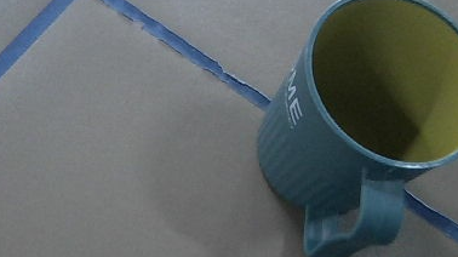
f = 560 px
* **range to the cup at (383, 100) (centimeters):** 31
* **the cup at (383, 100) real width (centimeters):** 7
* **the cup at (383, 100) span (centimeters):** 12
